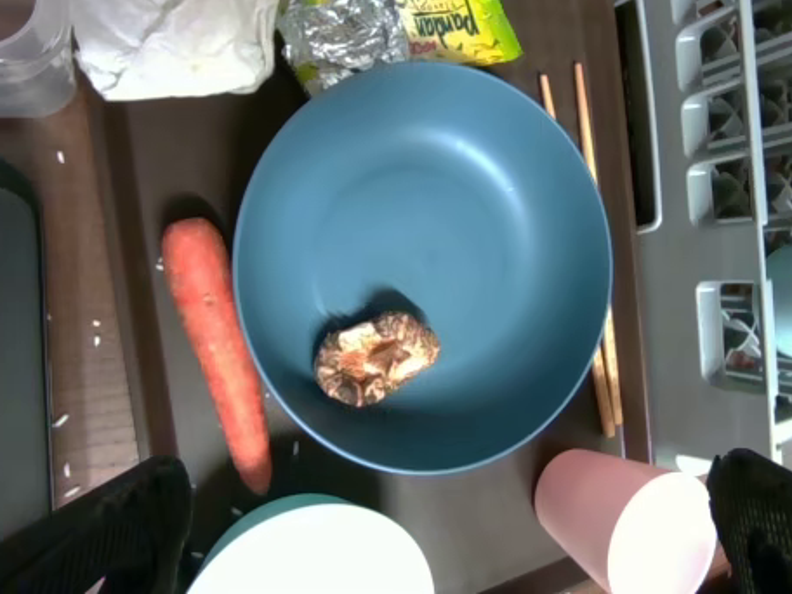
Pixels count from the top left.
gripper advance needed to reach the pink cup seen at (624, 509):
131mm
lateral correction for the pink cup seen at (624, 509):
right
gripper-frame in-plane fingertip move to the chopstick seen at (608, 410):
right 104mm, then down 171mm
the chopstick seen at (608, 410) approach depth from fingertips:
229mm
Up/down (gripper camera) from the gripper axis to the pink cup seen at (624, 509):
down
